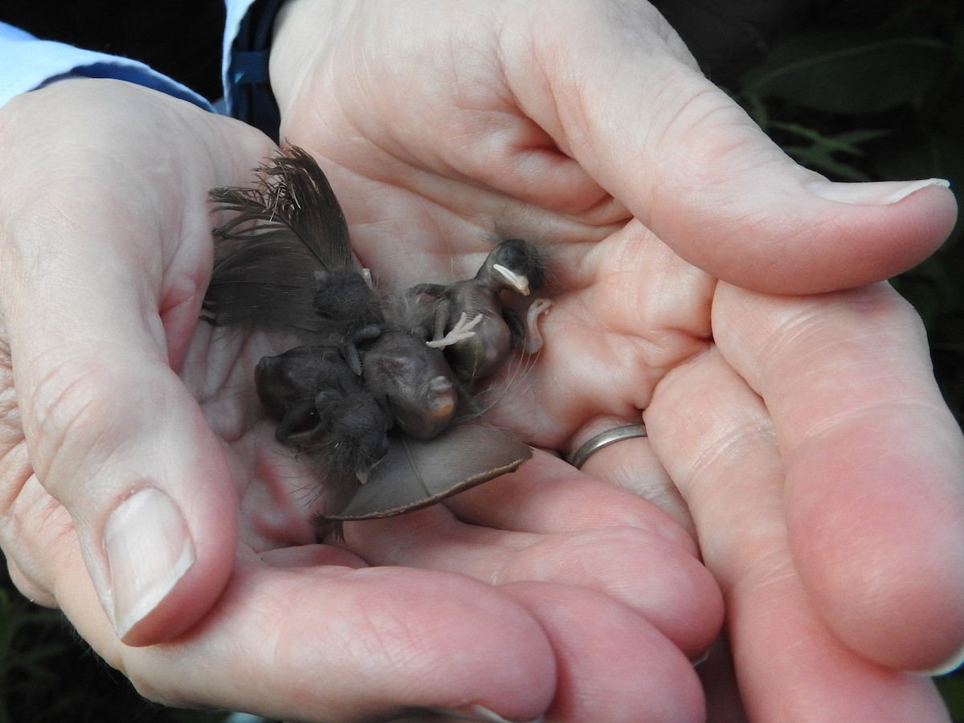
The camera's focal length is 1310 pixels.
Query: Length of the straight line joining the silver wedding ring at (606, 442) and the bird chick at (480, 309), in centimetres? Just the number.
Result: 3.0
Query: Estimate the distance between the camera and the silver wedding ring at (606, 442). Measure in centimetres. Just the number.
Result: 21.2
